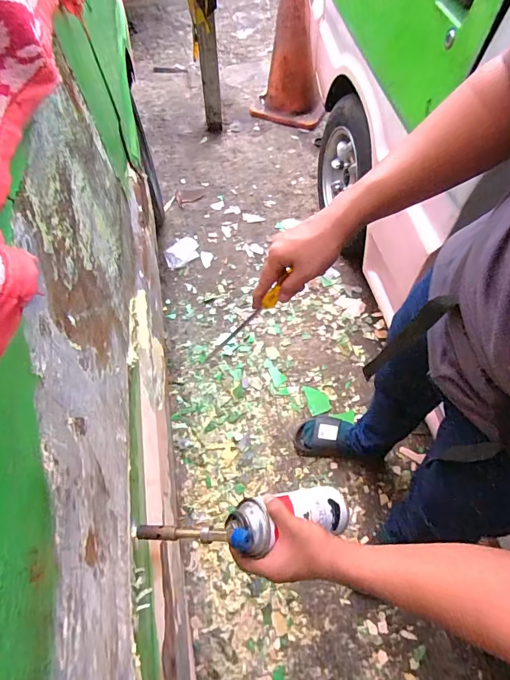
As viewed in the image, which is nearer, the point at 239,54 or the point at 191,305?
the point at 191,305

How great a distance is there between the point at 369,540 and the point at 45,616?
3.269 feet

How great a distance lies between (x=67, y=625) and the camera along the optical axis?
0.982 feet

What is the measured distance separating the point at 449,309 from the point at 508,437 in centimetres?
14.9

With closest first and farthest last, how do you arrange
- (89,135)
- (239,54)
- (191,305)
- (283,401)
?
(89,135) → (283,401) → (191,305) → (239,54)

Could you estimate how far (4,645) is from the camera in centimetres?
23.5

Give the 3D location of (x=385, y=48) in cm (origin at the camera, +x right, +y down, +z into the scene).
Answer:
(34.0, -76.1, 99.3)

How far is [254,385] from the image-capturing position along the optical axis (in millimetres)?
1292

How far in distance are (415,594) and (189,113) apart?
80.07 inches

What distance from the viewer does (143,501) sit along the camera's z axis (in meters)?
0.570

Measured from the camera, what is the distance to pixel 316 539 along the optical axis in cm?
47.9

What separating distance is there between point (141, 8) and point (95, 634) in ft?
9.076

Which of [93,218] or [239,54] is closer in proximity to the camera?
[93,218]

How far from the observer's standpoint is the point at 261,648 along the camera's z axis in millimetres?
1017

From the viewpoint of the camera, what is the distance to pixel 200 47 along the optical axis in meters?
1.453

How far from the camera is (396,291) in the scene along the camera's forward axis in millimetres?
1306

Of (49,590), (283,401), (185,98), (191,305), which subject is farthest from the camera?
(185,98)

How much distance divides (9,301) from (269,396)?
1.098 meters

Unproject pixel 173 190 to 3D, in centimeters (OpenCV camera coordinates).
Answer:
(-34.5, -63.9, 164.9)

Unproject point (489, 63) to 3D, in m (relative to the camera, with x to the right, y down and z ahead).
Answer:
(0.216, -0.255, 0.352)

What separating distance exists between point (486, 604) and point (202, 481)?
2.937 ft

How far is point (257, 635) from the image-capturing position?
3.371 feet
